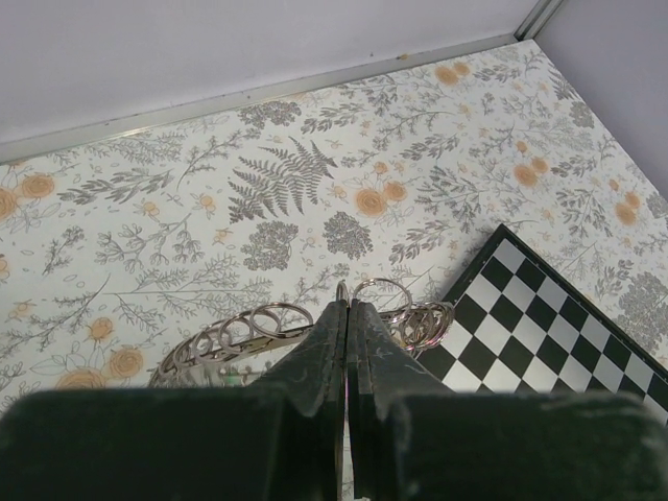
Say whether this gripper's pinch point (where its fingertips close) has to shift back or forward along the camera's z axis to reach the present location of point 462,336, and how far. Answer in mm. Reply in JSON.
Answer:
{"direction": "forward", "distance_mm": 337}

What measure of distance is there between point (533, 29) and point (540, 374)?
653 mm

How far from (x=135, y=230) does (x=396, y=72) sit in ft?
1.438

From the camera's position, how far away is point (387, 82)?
25.93 inches

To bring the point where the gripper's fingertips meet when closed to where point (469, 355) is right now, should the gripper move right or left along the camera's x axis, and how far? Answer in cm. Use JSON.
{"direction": "right", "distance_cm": 14.0}

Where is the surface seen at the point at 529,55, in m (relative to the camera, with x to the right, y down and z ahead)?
(0.354, -0.352, 0.790)

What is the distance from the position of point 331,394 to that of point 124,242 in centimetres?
43.6

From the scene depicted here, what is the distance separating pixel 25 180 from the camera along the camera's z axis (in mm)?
459

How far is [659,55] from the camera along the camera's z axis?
2.219 ft

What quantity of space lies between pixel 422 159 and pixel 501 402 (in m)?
0.604

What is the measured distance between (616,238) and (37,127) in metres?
0.761

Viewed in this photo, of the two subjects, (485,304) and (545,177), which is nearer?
(485,304)

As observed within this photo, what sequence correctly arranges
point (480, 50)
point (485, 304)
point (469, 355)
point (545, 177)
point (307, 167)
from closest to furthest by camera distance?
point (469, 355) < point (485, 304) < point (307, 167) < point (545, 177) < point (480, 50)

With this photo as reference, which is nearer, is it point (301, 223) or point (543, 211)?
point (301, 223)

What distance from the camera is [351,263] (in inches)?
20.17

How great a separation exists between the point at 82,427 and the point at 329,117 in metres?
0.598

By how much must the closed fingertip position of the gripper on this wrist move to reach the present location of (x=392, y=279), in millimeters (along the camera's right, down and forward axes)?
(62, 13, 369)

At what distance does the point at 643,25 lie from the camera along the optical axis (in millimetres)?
679

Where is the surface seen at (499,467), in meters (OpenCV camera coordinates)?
(0.011, 0.015, 0.029)

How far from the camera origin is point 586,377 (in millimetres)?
503

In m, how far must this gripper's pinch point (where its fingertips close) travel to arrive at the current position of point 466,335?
0.373

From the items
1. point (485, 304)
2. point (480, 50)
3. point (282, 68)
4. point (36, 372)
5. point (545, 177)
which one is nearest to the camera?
point (36, 372)

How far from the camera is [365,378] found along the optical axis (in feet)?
0.269

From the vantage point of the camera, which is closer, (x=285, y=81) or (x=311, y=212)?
(x=311, y=212)

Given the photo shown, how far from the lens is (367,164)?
58.2cm

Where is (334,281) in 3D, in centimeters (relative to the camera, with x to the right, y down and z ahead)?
(0.1, 3.4, 49.8)

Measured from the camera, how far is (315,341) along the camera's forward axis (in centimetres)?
10.3
